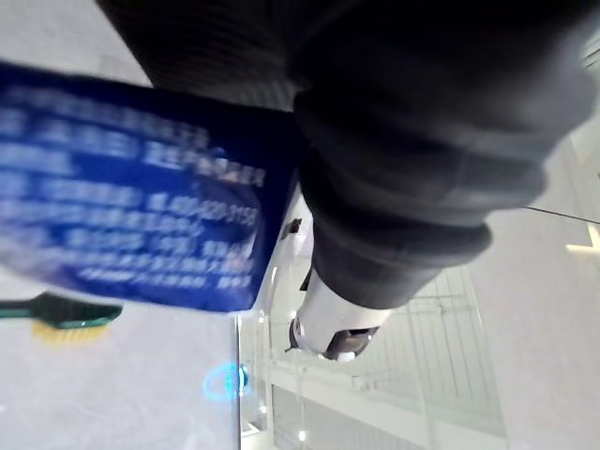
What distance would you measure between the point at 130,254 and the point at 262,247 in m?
0.04

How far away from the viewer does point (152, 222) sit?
0.09m

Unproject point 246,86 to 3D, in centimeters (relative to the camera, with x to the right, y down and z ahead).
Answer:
(-1.9, -4.7, 8.9)

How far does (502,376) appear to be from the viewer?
0.59 metres

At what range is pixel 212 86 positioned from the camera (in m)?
0.09

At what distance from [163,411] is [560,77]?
42.4cm

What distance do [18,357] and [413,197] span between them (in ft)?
1.33

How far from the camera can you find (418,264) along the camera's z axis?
8.4 cm

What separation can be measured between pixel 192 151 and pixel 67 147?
0.106ft

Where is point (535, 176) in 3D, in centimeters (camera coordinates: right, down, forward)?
(7.6, -2.0, 9.5)

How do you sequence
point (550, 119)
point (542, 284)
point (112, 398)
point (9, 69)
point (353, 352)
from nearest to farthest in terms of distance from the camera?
point (550, 119), point (9, 69), point (353, 352), point (112, 398), point (542, 284)

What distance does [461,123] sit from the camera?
0.06 m

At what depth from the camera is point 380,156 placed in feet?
0.21

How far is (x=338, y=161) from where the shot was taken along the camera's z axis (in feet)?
0.22

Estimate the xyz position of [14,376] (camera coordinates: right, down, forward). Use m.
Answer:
(-0.292, 0.138, 0.281)

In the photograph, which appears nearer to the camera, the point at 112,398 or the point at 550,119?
the point at 550,119

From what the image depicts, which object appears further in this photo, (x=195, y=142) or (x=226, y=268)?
(x=226, y=268)

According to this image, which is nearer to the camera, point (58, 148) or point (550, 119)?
point (550, 119)

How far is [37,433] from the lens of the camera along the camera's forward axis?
11.00 inches

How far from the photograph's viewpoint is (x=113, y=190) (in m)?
0.09

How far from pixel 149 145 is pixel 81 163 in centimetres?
1.9

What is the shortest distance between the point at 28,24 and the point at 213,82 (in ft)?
1.60

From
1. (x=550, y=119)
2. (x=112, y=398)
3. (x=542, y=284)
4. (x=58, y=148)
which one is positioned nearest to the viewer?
(x=550, y=119)
